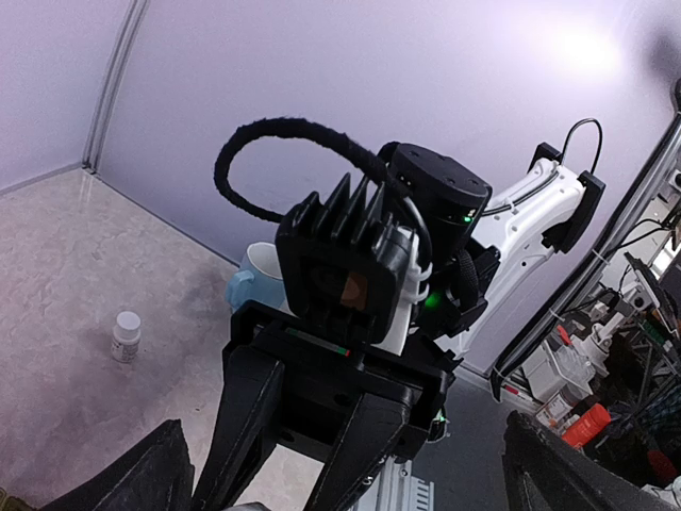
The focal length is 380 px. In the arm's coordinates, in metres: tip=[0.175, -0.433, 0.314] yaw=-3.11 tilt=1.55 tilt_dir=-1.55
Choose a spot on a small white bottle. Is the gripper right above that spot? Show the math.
Small white bottle: at (126, 330)
Where the gripper would land: (301, 488)
Gap right in the image ≈ -0.145 m
Gap up in the image ≈ 0.229 m
Image right, in the arm's axes = (cos(yaw), sin(yaw)) = (cos(-3.11), sin(-3.11)) = (-1.000, -0.032)
Image up, in the arm's axes = (-sin(yaw), cos(yaw)) = (0.032, -1.000)
Move = gap right × image right + gap up × image up = -0.145 × (-1.000, -0.032) + 0.229 × (0.032, -1.000) = (0.152, -0.224) m
New position = tip + move = (0.175, -0.433) + (0.152, -0.224) = (0.327, -0.657) m
Length of the move = √(0.152² + (-0.224)²) = 0.271 m
Lined up (within 0.02 m)? 0.271 ≥ 0.02, so no
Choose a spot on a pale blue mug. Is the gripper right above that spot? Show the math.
Pale blue mug: at (259, 282)
Where the gripper would land: (301, 488)
Gap right in the image ≈ -0.020 m
Gap up in the image ≈ 0.365 m
Image right, in the arm's axes = (cos(yaw), sin(yaw)) = (cos(-3.11), sin(-3.11)) = (-1.000, -0.032)
Image up, in the arm's axes = (-sin(yaw), cos(yaw)) = (0.032, -1.000)
Move = gap right × image right + gap up × image up = -0.020 × (-1.000, -0.032) + 0.365 × (0.032, -1.000) = (0.032, -0.364) m
New position = tip + move = (0.175, -0.433) + (0.032, -0.364) = (0.207, -0.797) m
Length of the move = √(0.032² + (-0.364)²) = 0.365 m
Lined up (within 0.02 m)? 0.365 ≥ 0.02, so no
